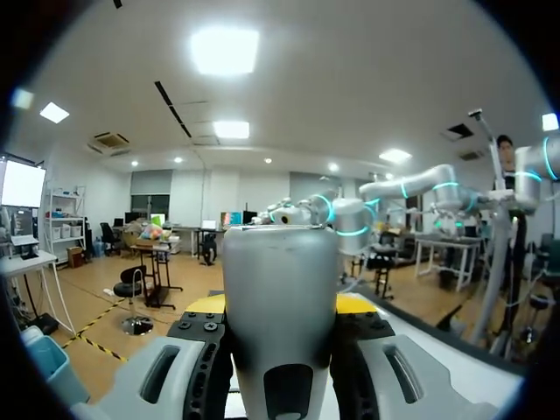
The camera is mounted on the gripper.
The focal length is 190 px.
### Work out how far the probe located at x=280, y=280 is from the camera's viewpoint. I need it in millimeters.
67 mm

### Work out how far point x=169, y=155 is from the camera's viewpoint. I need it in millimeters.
3619 mm

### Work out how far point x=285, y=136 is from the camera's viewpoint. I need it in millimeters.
3308 mm

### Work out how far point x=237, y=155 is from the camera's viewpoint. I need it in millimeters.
4007 mm

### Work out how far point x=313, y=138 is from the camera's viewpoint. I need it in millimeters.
3378 mm

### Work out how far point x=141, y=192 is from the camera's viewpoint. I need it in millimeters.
4130 mm

